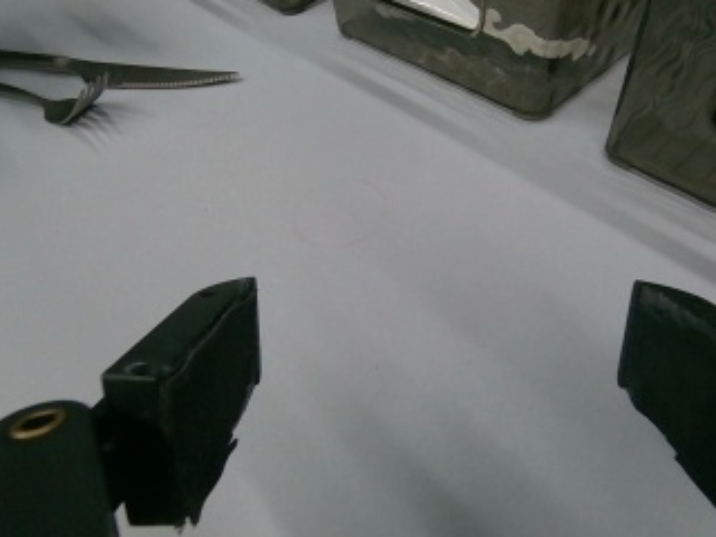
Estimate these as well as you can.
Tell me how far into the scene point column 115, row 253 sits, measured from the camera. Tell me briefly.
Maybe 8.2 inches.
the depth at the knife seen at column 139, row 74? Tell me briefly.
Approximately 11.6 inches.
Between point column 110, row 193 and point column 291, row 468, which is nearer the lens? Tell me briefly.
point column 291, row 468
What's nearer the camera in this picture, point column 70, row 41 or point column 513, row 424? Tell me briefly.
Point column 513, row 424.
Who is nearer to the camera, point column 403, row 482 or point column 370, row 57? Answer in a sentence.
Point column 403, row 482 is the nearer one.
From the knife seen at column 139, row 74, how far is point column 291, row 468? Tell me briefly.
Roughly 10.1 inches in a straight line.
